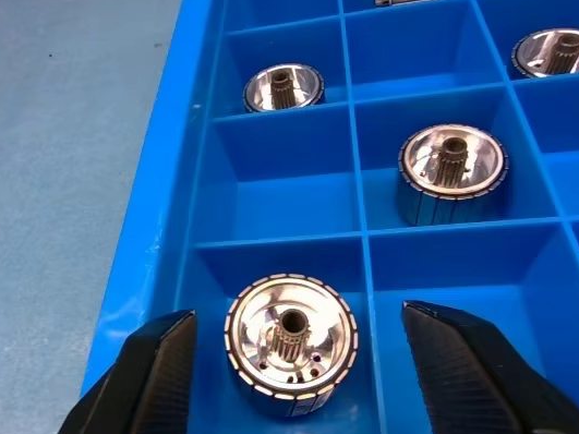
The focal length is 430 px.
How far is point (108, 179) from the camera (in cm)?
21.6
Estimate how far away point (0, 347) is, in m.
0.176
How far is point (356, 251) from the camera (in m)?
0.143
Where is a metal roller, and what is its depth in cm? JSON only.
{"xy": [291, 328], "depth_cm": 13.3}
